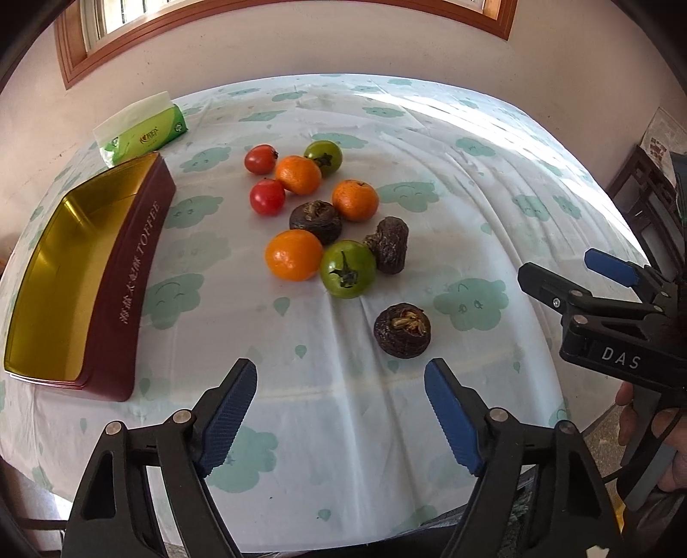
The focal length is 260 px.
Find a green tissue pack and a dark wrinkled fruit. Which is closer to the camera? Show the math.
Green tissue pack: pixel (153, 121), depth: about 24.8 cm
Dark wrinkled fruit: pixel (402, 328), depth: about 14.9 cm
Compare the depths: 14.9 < 24.8
Closer to the camera: dark wrinkled fruit
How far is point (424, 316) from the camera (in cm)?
15.5
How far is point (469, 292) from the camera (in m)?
0.187
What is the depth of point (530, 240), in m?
0.221
